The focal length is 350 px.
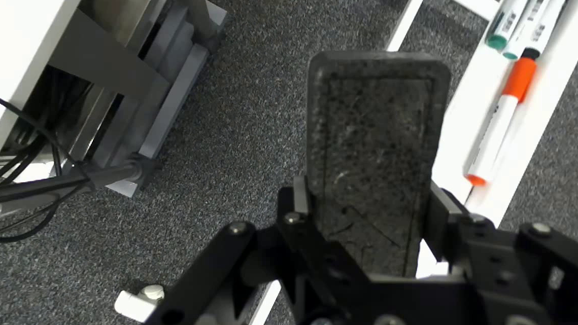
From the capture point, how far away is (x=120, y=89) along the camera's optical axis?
0.693 metres

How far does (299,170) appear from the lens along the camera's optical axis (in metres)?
1.127

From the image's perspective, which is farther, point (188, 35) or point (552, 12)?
point (188, 35)

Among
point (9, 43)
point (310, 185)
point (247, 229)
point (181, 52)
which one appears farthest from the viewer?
point (181, 52)

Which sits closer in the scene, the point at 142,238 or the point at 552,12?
the point at 552,12

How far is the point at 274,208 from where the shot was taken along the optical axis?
3.681 ft

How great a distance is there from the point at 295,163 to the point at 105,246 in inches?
24.93

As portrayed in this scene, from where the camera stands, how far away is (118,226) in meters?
1.072

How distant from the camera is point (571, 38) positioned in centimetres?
34.1

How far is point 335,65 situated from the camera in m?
0.127

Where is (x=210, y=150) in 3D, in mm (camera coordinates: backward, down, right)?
(-1092, -37, -245)

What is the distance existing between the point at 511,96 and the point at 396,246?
0.917 ft

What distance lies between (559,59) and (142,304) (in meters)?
1.075

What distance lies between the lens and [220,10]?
1.005 m

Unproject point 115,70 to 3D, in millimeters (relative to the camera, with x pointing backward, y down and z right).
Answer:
(-629, -168, -313)

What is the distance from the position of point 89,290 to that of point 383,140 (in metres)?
1.203

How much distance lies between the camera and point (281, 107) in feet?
3.646

